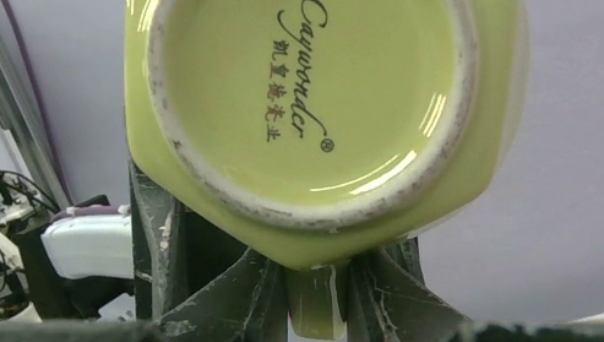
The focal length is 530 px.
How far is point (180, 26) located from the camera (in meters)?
0.07

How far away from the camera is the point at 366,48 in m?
0.08

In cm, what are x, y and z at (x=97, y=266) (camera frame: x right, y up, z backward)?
(-18.2, -8.5, -48.1)

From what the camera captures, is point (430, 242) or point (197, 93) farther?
point (430, 242)

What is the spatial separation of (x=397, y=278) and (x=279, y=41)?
0.05 m

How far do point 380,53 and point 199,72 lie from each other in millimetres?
26

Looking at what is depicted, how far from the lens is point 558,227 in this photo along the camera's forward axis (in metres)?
0.75

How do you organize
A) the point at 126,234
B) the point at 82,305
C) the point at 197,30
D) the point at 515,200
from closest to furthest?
the point at 197,30 < the point at 126,234 < the point at 82,305 < the point at 515,200

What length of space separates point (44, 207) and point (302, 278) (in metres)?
0.76

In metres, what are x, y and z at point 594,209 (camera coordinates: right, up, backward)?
(0.421, -0.055, -0.741)

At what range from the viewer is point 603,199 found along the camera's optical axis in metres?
0.74

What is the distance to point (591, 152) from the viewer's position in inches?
28.31

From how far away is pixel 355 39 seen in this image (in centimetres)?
7.6

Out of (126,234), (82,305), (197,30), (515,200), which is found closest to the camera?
(197,30)

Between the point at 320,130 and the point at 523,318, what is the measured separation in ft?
2.70

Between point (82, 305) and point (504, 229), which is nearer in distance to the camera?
point (82, 305)

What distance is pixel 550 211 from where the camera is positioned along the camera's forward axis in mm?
747

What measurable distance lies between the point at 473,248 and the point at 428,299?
72.8 cm

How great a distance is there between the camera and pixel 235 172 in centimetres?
7.9

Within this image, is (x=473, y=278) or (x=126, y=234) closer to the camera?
(x=126, y=234)

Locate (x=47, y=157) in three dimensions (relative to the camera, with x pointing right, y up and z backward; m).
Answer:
(-0.363, 0.019, -0.768)

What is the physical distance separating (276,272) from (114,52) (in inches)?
27.81

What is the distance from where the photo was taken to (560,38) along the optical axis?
2.233 ft
